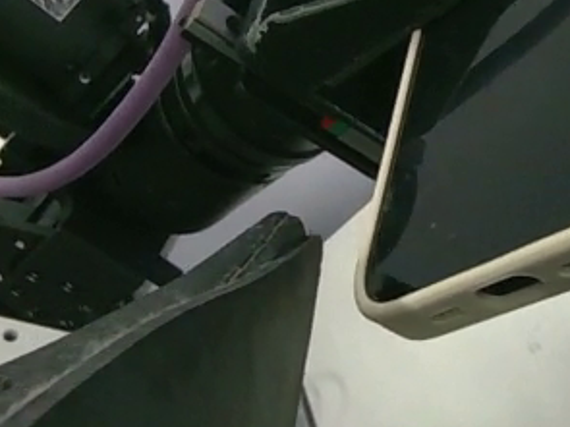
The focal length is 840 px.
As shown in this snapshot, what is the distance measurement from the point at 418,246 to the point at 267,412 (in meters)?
0.038

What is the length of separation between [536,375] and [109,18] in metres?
0.288

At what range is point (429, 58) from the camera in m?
0.172

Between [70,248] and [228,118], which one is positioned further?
[70,248]

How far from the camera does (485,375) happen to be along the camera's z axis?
0.468 m

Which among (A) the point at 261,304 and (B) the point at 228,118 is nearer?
(A) the point at 261,304

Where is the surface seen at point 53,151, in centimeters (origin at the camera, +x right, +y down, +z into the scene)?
(-7.6, -2.2, 30.5)

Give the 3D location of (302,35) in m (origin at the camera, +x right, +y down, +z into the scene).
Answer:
(0.004, -0.041, 0.194)

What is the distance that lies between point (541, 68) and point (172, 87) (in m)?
0.157

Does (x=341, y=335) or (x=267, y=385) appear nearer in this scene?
(x=267, y=385)

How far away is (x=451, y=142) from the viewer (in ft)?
0.485

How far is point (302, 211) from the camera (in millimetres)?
757

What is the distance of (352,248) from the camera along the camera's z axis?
27.14 inches

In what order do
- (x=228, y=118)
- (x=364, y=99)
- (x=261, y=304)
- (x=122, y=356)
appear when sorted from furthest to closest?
1. (x=228, y=118)
2. (x=364, y=99)
3. (x=261, y=304)
4. (x=122, y=356)

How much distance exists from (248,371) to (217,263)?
17 mm

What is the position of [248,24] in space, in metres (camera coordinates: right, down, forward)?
(-0.008, -0.047, 0.209)

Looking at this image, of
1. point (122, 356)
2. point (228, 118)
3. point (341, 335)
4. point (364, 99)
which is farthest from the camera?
point (341, 335)

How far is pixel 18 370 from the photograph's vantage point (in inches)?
3.49

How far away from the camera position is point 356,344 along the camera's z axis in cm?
58.7

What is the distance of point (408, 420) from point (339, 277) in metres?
0.192

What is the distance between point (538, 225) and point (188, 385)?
0.055m

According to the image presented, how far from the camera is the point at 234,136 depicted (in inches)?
10.41

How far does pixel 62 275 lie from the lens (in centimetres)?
33.3
